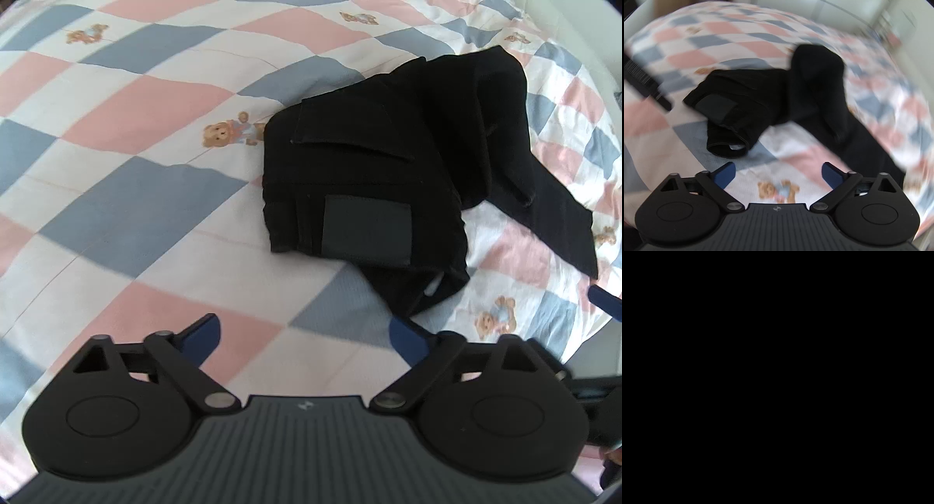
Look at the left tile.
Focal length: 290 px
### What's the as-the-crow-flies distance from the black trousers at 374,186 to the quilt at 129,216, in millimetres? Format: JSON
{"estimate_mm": 221}

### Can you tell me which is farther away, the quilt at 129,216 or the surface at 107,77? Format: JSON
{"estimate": "surface at 107,77"}

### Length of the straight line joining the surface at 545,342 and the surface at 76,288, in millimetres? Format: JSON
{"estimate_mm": 541}

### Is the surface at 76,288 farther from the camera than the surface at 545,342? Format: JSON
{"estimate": false}

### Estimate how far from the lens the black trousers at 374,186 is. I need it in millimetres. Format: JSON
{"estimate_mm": 246}

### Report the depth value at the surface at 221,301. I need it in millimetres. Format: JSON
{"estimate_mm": 221}

